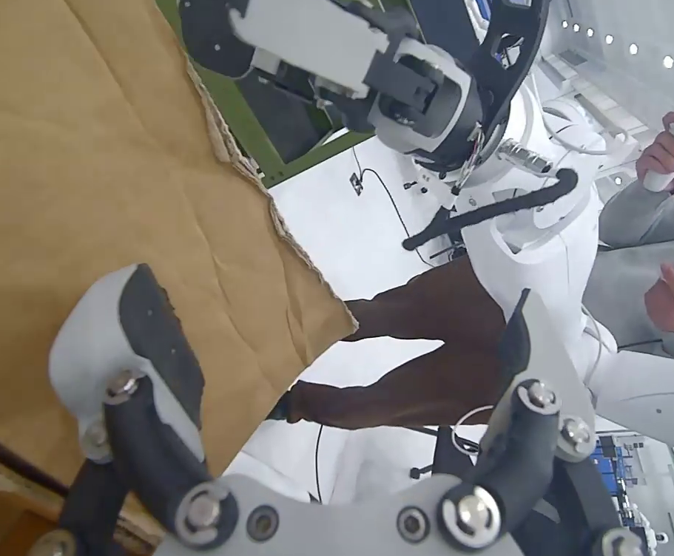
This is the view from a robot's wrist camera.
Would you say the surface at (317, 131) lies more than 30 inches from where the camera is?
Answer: yes
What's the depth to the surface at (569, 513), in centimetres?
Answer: 7.2
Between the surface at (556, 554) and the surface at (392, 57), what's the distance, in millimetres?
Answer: 166
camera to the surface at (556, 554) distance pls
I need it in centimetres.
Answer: 6.8
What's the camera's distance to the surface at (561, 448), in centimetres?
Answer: 7.7
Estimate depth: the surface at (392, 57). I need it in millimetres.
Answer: 141
